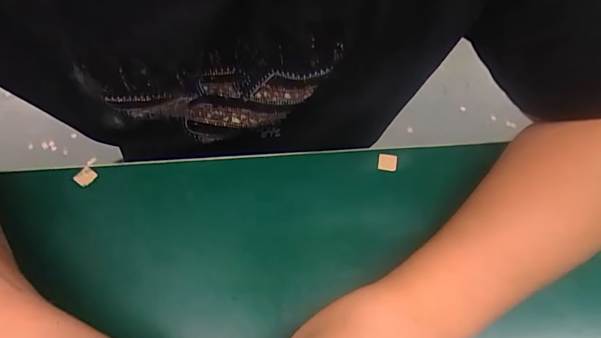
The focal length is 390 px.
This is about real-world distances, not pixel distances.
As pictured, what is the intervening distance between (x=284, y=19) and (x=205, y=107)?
0.360 feet

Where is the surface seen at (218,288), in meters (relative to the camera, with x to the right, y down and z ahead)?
(-0.062, 0.090, 0.290)

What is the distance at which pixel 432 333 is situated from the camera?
0.219 m

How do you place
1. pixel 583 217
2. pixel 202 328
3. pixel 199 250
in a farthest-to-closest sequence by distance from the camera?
pixel 199 250
pixel 202 328
pixel 583 217

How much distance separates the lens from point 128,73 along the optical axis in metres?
0.242

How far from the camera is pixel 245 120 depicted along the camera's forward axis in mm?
302

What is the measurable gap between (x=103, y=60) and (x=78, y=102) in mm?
62

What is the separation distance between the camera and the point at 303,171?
1.127 ft

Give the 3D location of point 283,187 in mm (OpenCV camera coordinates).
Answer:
(-15, 16, 335)

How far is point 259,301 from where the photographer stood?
285 millimetres

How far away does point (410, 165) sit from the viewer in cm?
33.3

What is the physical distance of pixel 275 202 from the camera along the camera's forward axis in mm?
328

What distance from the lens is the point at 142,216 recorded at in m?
0.315

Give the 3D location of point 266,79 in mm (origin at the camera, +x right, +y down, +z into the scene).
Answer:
(-24, -63, 269)

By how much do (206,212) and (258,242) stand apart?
0.051 m

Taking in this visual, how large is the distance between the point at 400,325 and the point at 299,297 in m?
0.090

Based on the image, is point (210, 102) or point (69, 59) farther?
point (210, 102)

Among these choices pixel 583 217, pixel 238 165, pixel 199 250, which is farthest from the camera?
pixel 238 165

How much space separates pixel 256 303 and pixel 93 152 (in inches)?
45.07

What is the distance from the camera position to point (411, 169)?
331 mm

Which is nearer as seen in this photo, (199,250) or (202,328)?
(202,328)

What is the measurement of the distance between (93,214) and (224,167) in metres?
0.112
